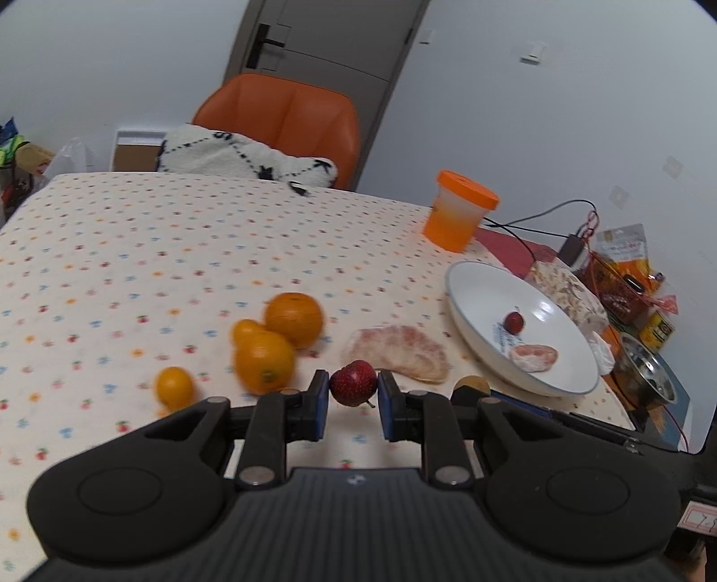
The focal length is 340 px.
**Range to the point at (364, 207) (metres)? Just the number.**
0.527

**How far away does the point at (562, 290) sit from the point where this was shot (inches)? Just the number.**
16.8

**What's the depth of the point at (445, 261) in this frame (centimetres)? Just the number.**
45.8

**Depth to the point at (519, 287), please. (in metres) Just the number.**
0.396

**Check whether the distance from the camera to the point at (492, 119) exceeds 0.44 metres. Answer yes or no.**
yes

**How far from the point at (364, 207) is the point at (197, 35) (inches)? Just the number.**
53.8

